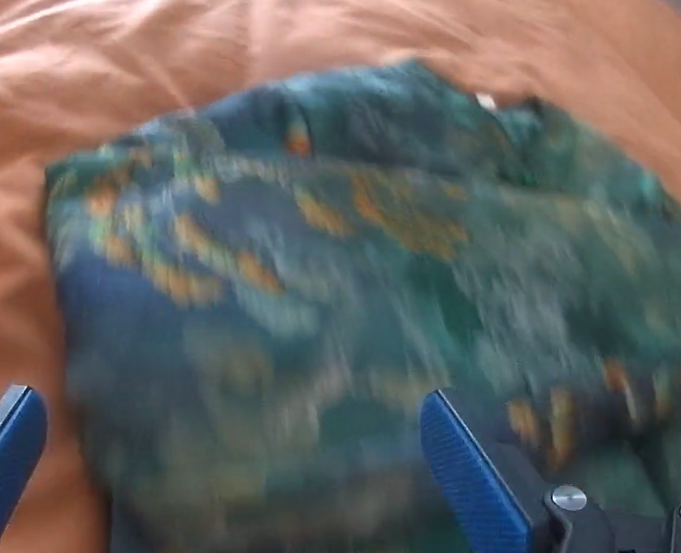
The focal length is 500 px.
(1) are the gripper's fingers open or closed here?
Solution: they're open, with a wide gap between the two blue tips.
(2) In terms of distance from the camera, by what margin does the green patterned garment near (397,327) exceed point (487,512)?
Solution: Just about 119 millimetres.
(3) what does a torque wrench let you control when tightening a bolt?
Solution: how much twisting force is applied
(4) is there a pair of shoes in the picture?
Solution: no, none in view
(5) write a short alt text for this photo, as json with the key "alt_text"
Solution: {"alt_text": "a blurry view of a blue-green patterned garment on orange fabric, with blue gripper fingertips in the foreground"}
